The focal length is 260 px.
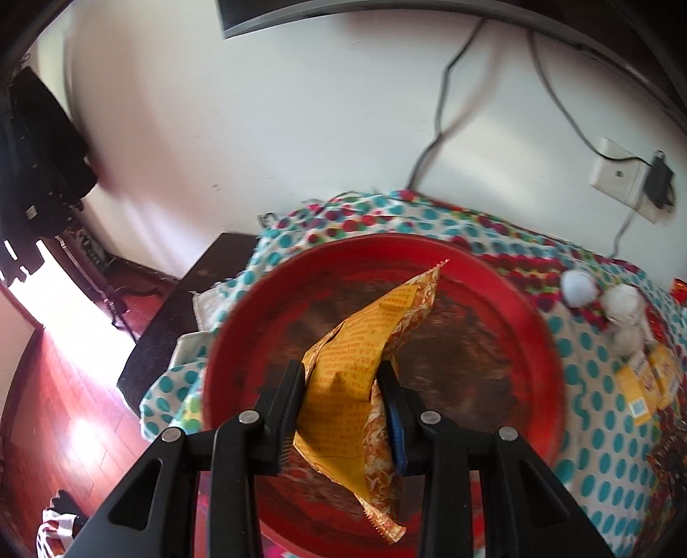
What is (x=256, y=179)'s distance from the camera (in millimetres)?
493

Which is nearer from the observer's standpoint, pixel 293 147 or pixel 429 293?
pixel 429 293

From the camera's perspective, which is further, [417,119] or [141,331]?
[141,331]

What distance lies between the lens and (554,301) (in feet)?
0.796

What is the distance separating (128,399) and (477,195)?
738mm

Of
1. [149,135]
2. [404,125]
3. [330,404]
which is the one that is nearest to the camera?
[330,404]

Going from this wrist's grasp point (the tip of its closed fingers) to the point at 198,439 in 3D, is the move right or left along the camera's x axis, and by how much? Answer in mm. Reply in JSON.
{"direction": "left", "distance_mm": 43}

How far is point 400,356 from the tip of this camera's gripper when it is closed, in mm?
128

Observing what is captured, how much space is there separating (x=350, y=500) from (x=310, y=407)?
0.467 ft

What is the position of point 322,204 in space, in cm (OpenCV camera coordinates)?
(-3.0, -16.8, 46.3)

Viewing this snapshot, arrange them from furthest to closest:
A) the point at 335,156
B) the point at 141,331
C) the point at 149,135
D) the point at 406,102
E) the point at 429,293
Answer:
the point at 141,331, the point at 149,135, the point at 335,156, the point at 406,102, the point at 429,293

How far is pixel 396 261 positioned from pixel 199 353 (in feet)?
1.094

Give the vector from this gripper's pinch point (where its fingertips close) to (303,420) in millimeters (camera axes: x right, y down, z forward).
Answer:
(-13, 12, -40)

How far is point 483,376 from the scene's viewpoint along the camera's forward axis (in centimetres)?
21.6

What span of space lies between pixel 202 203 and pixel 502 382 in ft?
2.450

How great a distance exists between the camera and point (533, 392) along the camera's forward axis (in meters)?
0.192

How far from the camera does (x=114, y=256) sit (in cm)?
142.5

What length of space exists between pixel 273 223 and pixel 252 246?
0.132 metres

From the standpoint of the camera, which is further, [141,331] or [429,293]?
[141,331]

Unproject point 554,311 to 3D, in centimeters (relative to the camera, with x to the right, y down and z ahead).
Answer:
(25.8, 1.9, 23.6)

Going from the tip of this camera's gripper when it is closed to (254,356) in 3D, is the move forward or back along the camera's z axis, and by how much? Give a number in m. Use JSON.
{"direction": "forward", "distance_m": 0.123}

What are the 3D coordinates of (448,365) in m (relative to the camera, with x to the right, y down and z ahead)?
(0.104, 0.066, 0.229)

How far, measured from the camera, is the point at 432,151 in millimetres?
328

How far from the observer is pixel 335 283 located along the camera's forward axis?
0.305 meters

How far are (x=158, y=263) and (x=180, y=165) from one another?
0.771 metres

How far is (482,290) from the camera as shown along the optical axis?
266mm

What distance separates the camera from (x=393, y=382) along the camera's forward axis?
0.091 m
